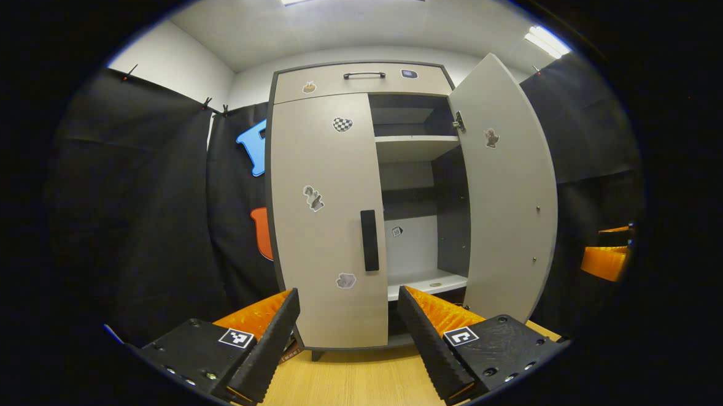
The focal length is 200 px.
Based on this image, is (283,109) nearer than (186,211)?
Yes

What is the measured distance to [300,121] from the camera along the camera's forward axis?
16.47 inches

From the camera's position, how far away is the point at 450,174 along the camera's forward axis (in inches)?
22.00

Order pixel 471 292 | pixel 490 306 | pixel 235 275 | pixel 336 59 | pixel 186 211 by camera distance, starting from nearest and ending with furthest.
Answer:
pixel 490 306 < pixel 471 292 < pixel 186 211 < pixel 235 275 < pixel 336 59

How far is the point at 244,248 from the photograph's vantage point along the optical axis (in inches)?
32.69

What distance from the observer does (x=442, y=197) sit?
2.119ft

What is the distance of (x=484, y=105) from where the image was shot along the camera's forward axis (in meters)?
0.30

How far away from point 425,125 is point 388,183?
0.30 meters

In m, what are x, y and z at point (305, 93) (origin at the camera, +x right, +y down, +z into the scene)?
(-0.143, -0.327, 0.425)

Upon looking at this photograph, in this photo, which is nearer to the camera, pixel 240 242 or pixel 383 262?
pixel 383 262

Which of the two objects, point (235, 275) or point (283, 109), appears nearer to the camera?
point (283, 109)

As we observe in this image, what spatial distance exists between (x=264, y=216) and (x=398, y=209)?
2.047ft

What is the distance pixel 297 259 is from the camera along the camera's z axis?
0.41 metres

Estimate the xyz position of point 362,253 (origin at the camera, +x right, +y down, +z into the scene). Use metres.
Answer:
(0.003, 0.127, 0.419)

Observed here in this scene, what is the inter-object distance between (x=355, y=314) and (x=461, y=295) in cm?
30.7

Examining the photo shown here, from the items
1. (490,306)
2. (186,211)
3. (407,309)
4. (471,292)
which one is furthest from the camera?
(186,211)

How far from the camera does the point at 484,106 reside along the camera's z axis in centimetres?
30.0

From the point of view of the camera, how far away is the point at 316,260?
1.359ft

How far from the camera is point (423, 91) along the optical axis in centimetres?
43.7

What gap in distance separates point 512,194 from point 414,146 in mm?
299

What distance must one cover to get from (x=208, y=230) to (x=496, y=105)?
3.843 feet

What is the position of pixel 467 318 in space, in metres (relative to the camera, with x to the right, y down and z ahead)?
(0.064, 0.077, 0.084)

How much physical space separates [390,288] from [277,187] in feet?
1.45
